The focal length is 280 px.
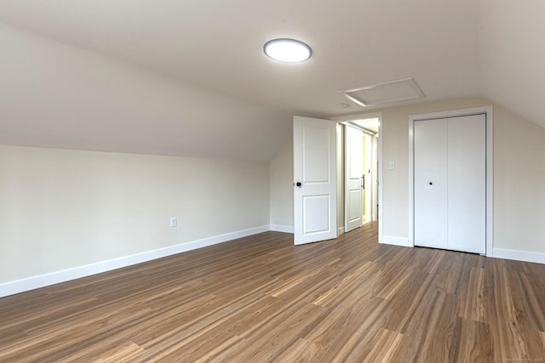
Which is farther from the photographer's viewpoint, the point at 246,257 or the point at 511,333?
the point at 246,257

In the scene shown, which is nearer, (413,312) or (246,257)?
(413,312)

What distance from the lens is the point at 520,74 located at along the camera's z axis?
7.12 ft

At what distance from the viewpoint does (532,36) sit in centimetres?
155

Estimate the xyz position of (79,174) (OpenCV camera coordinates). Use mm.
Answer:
(-2041, -72, 2975)

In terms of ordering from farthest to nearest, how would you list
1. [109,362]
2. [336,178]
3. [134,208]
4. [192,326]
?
[336,178]
[134,208]
[192,326]
[109,362]

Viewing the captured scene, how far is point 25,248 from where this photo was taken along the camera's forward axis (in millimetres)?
2615

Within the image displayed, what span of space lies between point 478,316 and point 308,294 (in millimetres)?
1258

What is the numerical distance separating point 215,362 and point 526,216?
3.82 metres

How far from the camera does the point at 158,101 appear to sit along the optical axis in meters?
3.00

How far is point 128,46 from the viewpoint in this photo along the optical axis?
2.14 m

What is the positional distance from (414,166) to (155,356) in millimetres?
3885

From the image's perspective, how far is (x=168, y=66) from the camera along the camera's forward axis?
253cm

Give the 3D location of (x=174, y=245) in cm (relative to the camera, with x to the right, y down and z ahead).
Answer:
(-135, 88, 386)

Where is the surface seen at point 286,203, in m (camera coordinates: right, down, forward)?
(0.26, 0.42, 5.30)

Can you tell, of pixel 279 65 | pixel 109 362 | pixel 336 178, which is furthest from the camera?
pixel 336 178

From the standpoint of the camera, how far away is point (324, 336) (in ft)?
6.02

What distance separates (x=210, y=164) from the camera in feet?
14.5

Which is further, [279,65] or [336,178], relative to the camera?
[336,178]

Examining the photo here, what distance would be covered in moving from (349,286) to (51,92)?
3.12 metres

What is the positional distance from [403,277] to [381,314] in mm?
914

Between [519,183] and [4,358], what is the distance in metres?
4.96

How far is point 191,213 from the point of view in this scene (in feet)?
13.4
